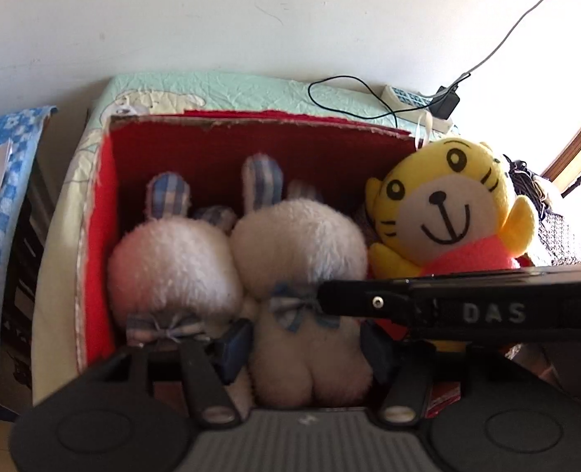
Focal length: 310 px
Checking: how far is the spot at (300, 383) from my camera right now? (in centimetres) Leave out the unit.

12.9

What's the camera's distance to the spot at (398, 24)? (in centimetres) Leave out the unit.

46.9

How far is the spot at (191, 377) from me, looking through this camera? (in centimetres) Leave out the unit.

7.3

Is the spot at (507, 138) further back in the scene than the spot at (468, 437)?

Yep.

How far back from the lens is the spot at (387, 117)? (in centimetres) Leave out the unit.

54.6

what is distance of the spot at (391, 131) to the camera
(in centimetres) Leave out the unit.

22.6

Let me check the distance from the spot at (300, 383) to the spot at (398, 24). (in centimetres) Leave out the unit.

62.6

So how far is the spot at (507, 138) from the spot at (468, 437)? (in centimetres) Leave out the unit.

111.8

